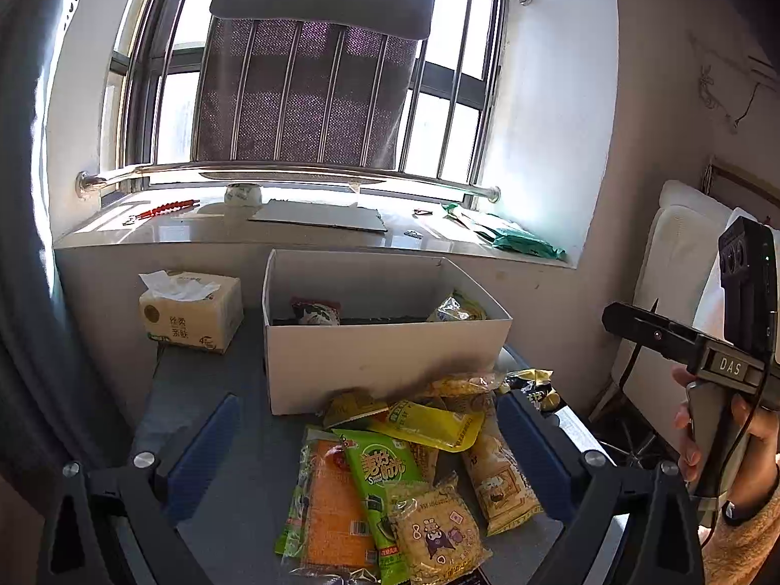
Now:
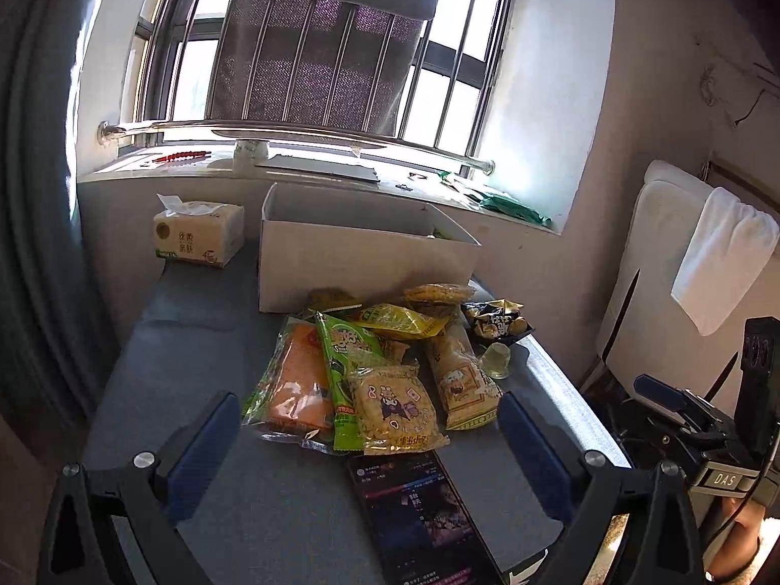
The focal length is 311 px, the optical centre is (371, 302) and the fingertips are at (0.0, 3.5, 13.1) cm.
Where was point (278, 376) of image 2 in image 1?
[309, 510]
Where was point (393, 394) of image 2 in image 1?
[437, 525]
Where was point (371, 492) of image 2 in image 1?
out of view
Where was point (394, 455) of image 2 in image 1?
out of view
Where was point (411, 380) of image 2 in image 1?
[452, 501]
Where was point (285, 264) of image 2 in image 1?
[296, 371]
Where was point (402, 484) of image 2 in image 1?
out of view
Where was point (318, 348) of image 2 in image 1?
[348, 473]
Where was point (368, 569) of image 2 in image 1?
out of view
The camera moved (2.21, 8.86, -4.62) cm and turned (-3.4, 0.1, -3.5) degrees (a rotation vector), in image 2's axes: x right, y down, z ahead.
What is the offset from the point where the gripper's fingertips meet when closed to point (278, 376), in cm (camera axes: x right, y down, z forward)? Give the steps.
Same point in image 1: (309, 510)
Lens distortion: too large to triangulate
Depth: about 25.9 cm
Right of the camera: about -8.2 cm
Down from the camera: about 6.4 cm
From the fingertips = (right, down, depth) - fingertips = (-8.2, 6.4, 25.9) - (0.0, 3.5, 13.1) = (-8.2, 2.9, 12.8) cm
Would closing now pinch that exact spot? no
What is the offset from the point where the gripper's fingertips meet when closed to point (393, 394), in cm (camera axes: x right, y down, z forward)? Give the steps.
Same point in image 1: (437, 525)
Lens distortion: too large to triangulate
Depth: about 24.9 cm
Right of the camera: about 1.8 cm
Down from the camera: about 7.6 cm
From the fingertips = (right, down, depth) - fingertips = (1.8, 7.6, 24.9) - (0.0, 3.5, 13.1) = (1.8, 4.1, 11.8) cm
Would closing now pinch that exact spot? no
